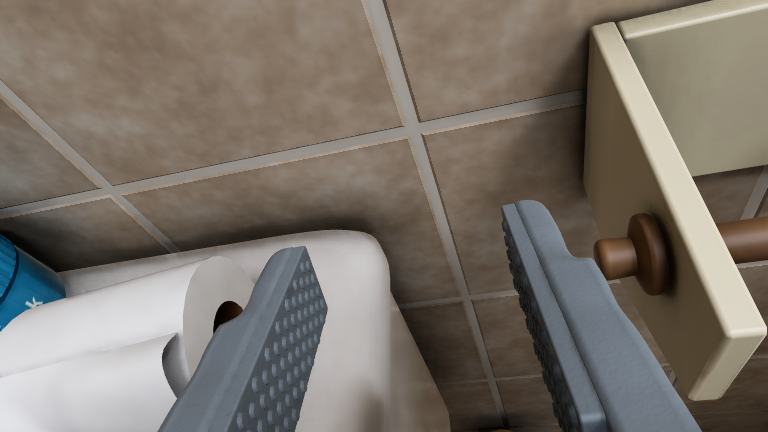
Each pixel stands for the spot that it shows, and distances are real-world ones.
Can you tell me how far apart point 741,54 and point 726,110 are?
33 mm

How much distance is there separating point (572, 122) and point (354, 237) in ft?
0.477

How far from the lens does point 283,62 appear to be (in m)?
0.245

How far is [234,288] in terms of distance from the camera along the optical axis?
25.4cm

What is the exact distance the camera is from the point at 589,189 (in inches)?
11.43

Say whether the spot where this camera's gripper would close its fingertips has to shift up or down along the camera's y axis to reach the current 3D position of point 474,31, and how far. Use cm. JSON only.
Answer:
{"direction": "up", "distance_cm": 9.3}

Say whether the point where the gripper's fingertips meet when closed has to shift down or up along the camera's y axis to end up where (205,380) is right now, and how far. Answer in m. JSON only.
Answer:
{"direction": "down", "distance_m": 0.022}

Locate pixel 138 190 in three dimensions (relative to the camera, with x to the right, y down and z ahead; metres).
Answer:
(-0.158, -0.016, 0.323)

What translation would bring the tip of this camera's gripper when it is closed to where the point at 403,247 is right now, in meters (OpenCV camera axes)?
(0.007, 0.015, 0.224)

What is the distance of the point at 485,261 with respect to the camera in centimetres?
38.3

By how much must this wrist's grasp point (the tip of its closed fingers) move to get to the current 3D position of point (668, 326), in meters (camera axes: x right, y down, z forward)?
(0.096, 0.032, 0.037)

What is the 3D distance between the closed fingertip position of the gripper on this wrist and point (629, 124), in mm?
105

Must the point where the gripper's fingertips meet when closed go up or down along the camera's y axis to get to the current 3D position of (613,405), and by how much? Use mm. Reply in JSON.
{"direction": "down", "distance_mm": 16}

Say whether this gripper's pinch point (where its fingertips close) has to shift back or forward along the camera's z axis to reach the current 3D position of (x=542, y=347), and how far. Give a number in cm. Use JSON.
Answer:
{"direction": "back", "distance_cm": 5.6}

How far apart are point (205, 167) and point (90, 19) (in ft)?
0.332

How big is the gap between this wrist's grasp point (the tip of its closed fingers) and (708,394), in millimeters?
117

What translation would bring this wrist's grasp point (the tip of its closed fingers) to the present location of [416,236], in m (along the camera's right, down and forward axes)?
(0.016, 0.006, 0.213)

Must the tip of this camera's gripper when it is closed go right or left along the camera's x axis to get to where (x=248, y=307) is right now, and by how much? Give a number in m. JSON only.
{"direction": "left", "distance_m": 0.038}

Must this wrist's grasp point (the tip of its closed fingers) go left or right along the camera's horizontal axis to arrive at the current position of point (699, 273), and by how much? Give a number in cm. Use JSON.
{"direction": "right", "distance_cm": 8.5}

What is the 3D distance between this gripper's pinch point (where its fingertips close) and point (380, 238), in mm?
216
